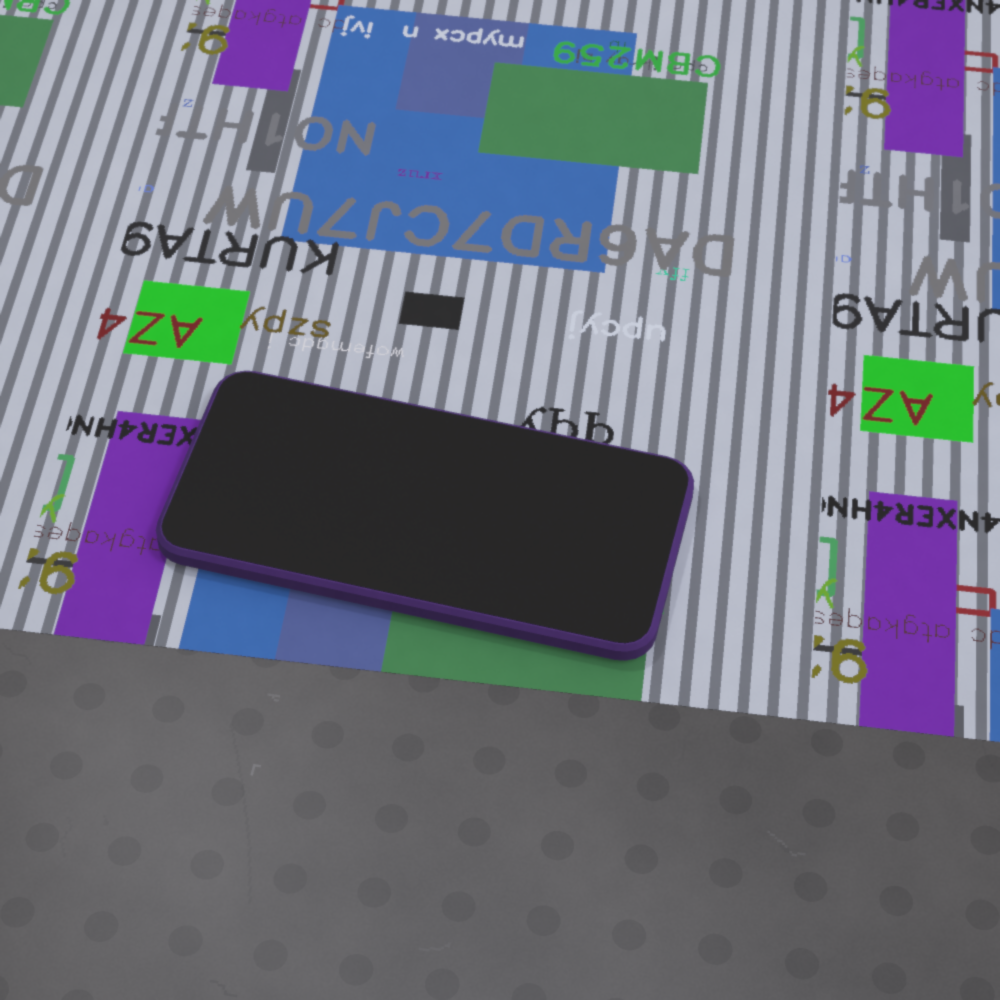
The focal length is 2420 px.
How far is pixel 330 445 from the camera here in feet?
2.537

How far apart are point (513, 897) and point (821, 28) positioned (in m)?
0.383

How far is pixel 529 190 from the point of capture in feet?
2.802

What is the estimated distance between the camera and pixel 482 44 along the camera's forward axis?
2.951 ft

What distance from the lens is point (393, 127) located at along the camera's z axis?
0.872m

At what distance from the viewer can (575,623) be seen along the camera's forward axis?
2.404ft

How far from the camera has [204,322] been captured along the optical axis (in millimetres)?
815

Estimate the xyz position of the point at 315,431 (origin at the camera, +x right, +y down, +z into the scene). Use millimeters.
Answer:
(-59, -22, 777)

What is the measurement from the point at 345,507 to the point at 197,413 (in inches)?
2.66

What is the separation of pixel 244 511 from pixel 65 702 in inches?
3.26

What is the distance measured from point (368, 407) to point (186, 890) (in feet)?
0.581

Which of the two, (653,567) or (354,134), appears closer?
(653,567)

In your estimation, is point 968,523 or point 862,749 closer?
point 862,749

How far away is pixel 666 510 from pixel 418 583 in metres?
0.082

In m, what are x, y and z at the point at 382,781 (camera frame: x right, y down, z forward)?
(-0.034, 0.082, 0.708)

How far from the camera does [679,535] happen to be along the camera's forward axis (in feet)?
2.476

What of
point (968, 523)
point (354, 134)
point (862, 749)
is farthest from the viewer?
point (354, 134)

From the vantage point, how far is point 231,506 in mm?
758

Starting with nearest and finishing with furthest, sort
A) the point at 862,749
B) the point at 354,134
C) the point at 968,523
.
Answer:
the point at 862,749, the point at 968,523, the point at 354,134

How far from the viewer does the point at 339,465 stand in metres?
0.768

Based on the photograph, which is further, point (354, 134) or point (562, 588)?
point (354, 134)

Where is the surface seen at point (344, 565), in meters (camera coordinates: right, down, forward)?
(-0.048, 0.020, 0.745)

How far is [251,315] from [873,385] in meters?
0.210
